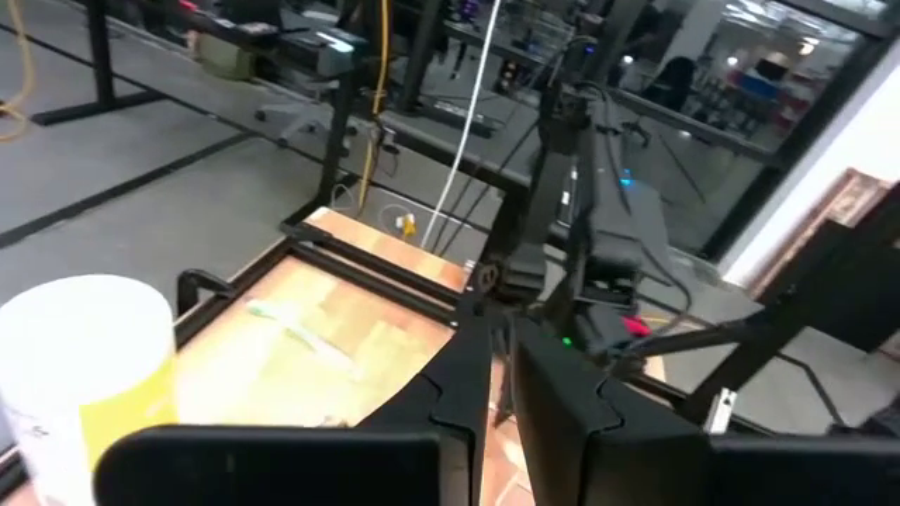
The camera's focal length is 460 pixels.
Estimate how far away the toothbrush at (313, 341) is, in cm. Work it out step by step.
True span ≈ 18.9 cm
Edges: (248, 300), (354, 367)
Span in the image = √((354 − 248)² + (367 − 300)²) = 125 px
Depth = focal length × true span / span in the image = 460 × 18.9 / 125 = 69.6 cm
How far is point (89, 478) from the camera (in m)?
0.359
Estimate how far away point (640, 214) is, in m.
1.283
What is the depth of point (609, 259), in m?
0.473
